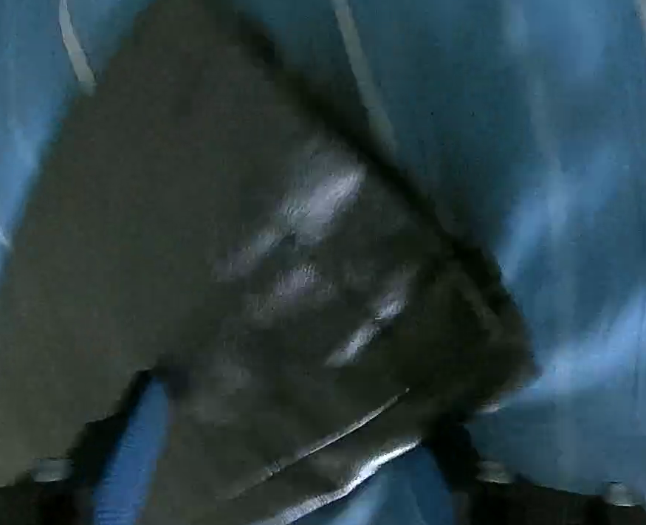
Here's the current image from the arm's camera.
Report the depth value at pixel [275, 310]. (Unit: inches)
~4.0 inches

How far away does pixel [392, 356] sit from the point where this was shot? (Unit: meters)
~0.094 meters

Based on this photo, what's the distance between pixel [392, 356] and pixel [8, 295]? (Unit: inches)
~5.3 inches

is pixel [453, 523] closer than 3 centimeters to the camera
Nope

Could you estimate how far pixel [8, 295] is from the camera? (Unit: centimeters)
~13.5 centimeters

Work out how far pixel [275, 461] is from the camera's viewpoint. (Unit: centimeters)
~10.9 centimeters

